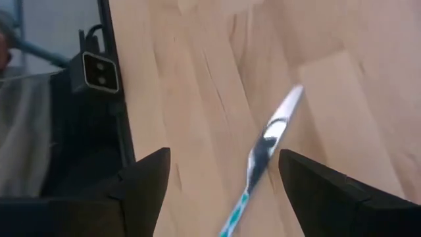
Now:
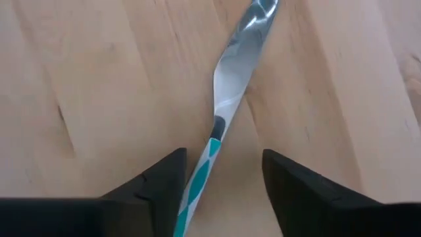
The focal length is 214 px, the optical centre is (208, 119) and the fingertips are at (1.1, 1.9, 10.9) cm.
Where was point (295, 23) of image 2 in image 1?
[302, 127]
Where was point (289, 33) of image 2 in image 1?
[297, 134]
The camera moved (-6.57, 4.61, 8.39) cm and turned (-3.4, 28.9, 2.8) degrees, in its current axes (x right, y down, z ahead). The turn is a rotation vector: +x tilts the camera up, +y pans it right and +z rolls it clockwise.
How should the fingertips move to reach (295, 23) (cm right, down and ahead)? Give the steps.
Same point in image 1: (302, 127)
Lens distortion: small
Corrected for the turn = (302, 127) rotated by (3.4, -28.9, -2.8) degrees = (189, 112)
Shift in x = 189 - 295 = -106 px
Pixels from centre = 189 - 208 = -19 px
Depth = (focal length * move right - pixels from centre * move ahead) / shift = (214 * (-6.57) - (-19) * 8.39) / (-106) = (-1405.98 - (-159.41)) / (-106) = -1246.57 / (-106) = 11.8 cm
Right of the camera = (x - centre x) * depth / focal length = (295 - 208) * 11.8 / 214 = 4.8 cm
Down from the camera = (y - centre y) * depth / focal length = (23 - 119) * 11.8 / 214 = -5.3 cm
From the fingertips = (right, down, depth) - fingertips = (4.8, -5.3, 11.8) - (1.1, 1.9, 10.9) = (3.7, -7.2, 0.9) cm
Would the fingertips close on that exact spot? no
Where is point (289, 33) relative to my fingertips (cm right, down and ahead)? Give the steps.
Same point in image 1: (297, 134)
Lens distortion: small
Corrected for the turn = (297, 134) rotated by (3.4, -28.9, -2.8) degrees = (185, 119)
Shift in x = 185 - 289 = -104 px
Pixels from centre = 185 - 208 = -23 px
Depth = (focal length * move right - pixels from centre * move ahead) / shift = (214 * (-6.57) - (-23) * 8.39) / (-104) = (-1405.98 - (-192.97)) / (-104) = -1213.01 / (-104) = 11.7 cm
Right of the camera = (x - centre x) * depth / focal length = (289 - 208) * 11.7 / 214 = 4.4 cm
Down from the camera = (y - centre y) * depth / focal length = (33 - 119) * 11.7 / 214 = -4.7 cm
From the fingertips = (right, down, depth) - fingertips = (4.4, -4.7, 11.7) - (1.1, 1.9, 10.9) = (3.3, -6.6, 0.8) cm
Would the fingertips close on that exact spot? no
